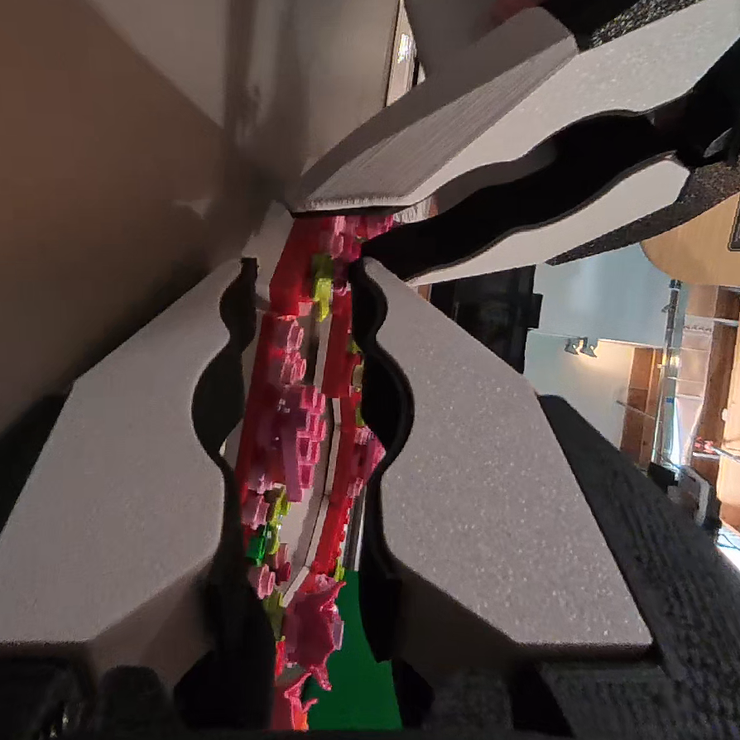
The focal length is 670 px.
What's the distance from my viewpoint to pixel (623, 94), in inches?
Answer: roughly 5.6 in
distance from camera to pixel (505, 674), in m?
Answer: roughly 0.067 m
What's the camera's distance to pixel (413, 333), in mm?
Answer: roughly 110 mm
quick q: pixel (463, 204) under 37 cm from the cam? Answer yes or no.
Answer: yes
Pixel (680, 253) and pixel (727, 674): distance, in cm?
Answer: roughly 45.1 cm
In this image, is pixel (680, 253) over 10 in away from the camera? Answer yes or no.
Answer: yes
